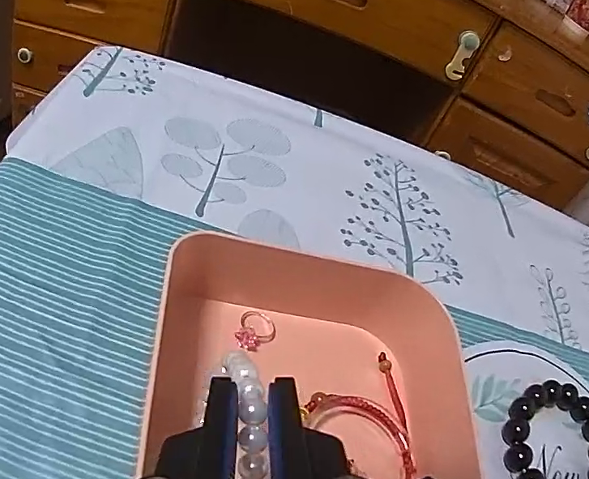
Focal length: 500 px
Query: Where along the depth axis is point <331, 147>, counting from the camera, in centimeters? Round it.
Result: 35 cm.
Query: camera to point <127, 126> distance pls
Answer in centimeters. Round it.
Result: 30 cm.
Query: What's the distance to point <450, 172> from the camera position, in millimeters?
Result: 391 mm.
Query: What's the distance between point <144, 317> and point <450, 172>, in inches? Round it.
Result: 11 in.
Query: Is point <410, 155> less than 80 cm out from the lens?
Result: Yep.
